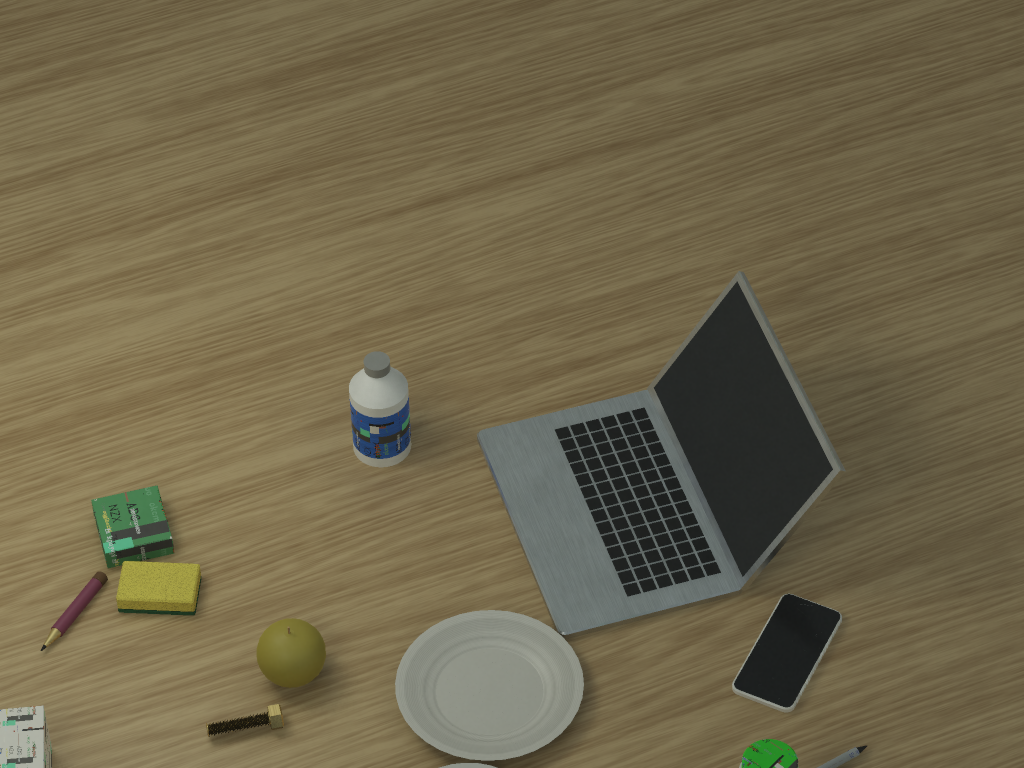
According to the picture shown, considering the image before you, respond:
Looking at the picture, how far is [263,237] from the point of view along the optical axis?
13.366ft

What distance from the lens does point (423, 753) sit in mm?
3536

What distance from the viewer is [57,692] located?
3.599m

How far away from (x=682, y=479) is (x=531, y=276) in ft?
1.257

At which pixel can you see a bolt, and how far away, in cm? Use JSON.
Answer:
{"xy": [241, 723], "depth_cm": 354.6}

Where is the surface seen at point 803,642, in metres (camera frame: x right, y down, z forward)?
(0.322, 0.285, 3.620)

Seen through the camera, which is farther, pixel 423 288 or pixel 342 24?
pixel 342 24

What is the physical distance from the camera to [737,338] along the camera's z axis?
12.322 ft

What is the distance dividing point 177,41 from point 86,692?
1074mm

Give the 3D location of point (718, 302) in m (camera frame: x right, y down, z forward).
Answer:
(0.239, -0.094, 3.797)

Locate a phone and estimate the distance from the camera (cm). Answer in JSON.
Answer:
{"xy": [787, 653], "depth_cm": 361.0}

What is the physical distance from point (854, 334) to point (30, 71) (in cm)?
115.0

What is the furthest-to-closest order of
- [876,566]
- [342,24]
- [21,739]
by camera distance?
1. [342,24]
2. [876,566]
3. [21,739]

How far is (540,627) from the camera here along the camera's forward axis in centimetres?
363.0

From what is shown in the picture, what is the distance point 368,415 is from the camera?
375.1cm

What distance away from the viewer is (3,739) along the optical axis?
11.354 ft

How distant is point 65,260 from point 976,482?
1.151 meters

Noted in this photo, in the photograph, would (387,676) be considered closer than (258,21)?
Yes

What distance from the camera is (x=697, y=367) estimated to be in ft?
12.485
